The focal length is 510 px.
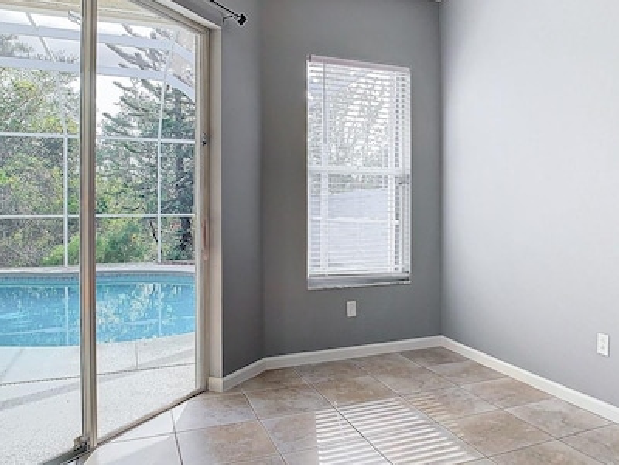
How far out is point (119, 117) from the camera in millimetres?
2657

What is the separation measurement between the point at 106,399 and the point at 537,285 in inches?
98.1

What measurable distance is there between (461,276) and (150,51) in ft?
8.50

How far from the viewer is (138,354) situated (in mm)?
2884

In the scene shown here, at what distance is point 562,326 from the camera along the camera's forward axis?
2891 mm

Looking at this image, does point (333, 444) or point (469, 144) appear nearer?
point (333, 444)

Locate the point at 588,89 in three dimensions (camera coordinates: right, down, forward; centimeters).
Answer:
(154, -79, 266)

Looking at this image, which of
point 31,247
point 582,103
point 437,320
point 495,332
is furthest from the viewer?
point 437,320

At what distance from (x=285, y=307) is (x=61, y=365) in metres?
1.58

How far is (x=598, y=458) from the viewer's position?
2200 mm

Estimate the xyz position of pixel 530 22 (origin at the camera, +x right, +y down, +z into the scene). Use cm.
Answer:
(139, -132, 307)

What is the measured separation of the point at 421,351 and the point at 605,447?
5.79 feet

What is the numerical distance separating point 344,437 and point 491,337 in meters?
1.50

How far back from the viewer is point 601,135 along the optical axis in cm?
259

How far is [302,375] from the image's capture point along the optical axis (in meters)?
3.50

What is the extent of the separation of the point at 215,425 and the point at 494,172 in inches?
93.0

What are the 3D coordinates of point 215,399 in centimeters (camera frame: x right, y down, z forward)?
(-54, 98, 313)

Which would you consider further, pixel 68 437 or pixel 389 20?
pixel 389 20

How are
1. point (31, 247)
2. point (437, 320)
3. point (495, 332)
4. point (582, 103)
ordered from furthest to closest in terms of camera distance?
point (437, 320) → point (495, 332) → point (582, 103) → point (31, 247)

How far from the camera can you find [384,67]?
12.7 ft

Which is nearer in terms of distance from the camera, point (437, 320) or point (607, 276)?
point (607, 276)

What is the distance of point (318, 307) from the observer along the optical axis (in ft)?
12.4

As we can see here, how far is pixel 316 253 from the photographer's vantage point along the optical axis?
12.5 ft
